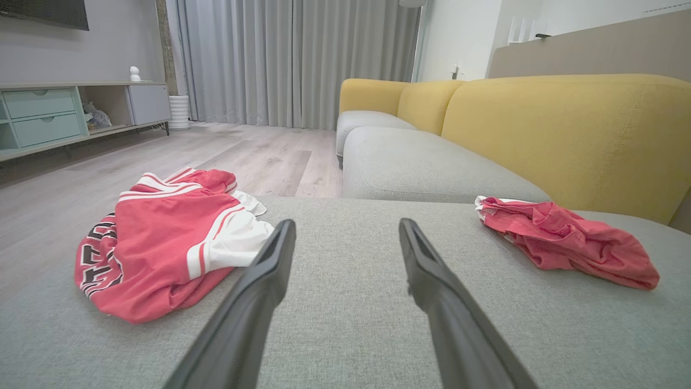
Input: Can I get the width of the garment at (181, 233)?
Output: 0.224 m.
Input: What is the depth value of the garment at (181, 233)?
Output: 0.286 m.
Input: Give an estimate of the distance between the cushion at (404, 165) and the garment at (181, 233).
Output: 0.639 m.
Input: Tell me the distance from the viewpoint to the yellow backrest at (586, 133).
Output: 0.687 m.
